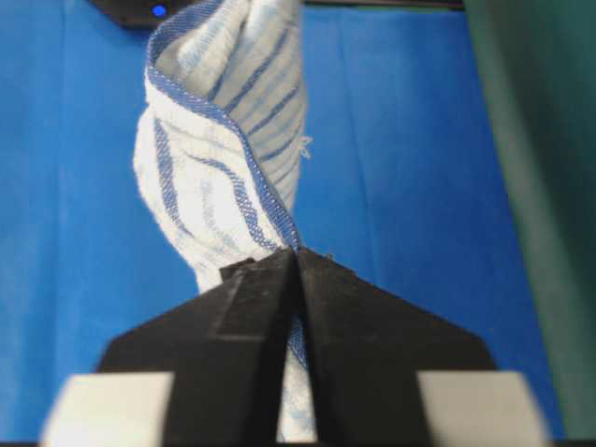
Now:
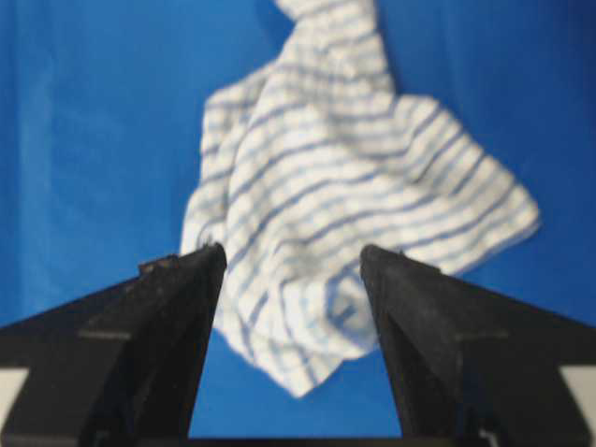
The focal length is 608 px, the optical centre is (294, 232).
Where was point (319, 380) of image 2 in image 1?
out of view
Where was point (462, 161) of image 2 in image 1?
hidden
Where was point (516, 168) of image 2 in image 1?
hidden
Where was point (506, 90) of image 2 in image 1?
[412, 272]
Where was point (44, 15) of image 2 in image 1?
[74, 228]
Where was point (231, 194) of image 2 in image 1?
hidden
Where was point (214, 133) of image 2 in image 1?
hidden
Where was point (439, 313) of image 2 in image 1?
on the gripper
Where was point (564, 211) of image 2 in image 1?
hidden
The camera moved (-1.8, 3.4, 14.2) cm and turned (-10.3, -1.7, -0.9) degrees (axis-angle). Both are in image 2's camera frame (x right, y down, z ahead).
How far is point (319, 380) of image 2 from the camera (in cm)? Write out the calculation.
Same point in image 1: out of view, so can't triangulate
Depth ≈ 34.7 cm
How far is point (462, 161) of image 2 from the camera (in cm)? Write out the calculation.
Same point in image 1: hidden, so can't triangulate
Depth ≈ 38.8 cm
